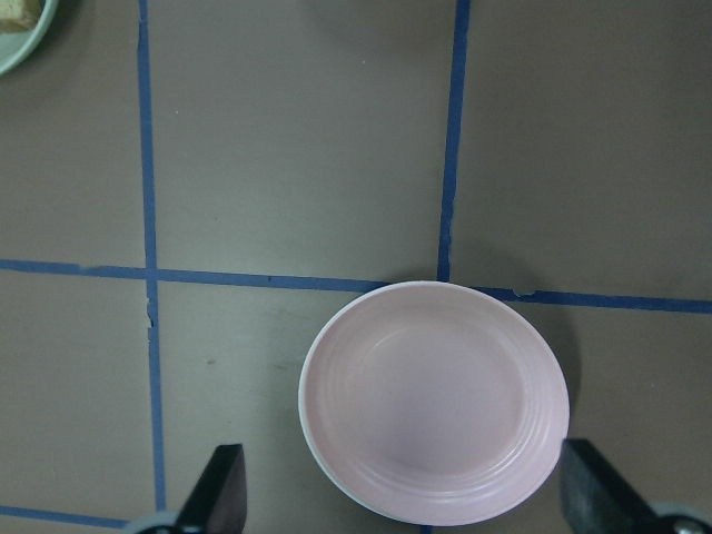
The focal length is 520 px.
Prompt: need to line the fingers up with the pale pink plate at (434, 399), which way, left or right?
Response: right

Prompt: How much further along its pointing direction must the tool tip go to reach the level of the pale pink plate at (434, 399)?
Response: 10.1 in

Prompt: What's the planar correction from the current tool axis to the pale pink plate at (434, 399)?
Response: right by 1.9 in, then down by 3.1 in

